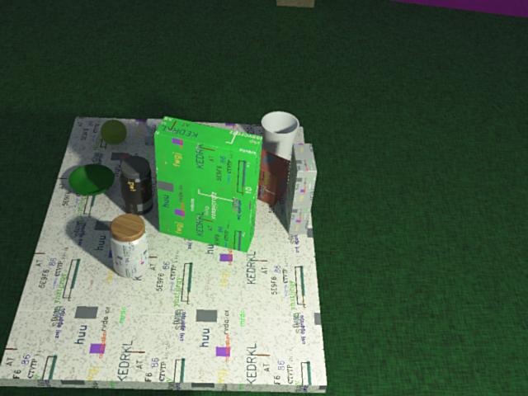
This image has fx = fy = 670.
- what depth is the jar at (x=136, y=186) at
Answer in a sentence.
- It's roughly 1.43 m from the lens.
- If I'm looking through this camera, how far away is the box at (x=300, y=188)? Tell me briefly.
- Roughly 1.40 m from the viewpoint.
- Give me the range from the camera to pixel (x=246, y=381). Answer in a sentence.
- The camera is 1.22 m from pixel (x=246, y=381).
- Tell me the distance from the camera to pixel (x=195, y=214). Answer in a sentence.
- It's 1.40 m away.
- what depth is pixel (x=142, y=236) at
Tell me briefly.
- About 1.32 m.
- Can you tell how far pixel (x=281, y=141) is from the camera? Tell me briefly.
- Maybe 1.61 m.
